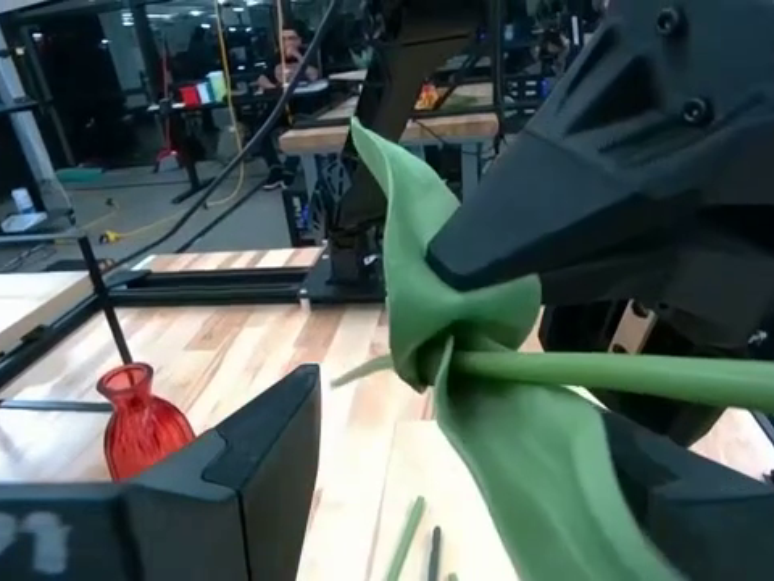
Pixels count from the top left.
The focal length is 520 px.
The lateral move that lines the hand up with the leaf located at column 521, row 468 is 16 mm to the right.
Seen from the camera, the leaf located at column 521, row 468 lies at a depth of 85 mm.
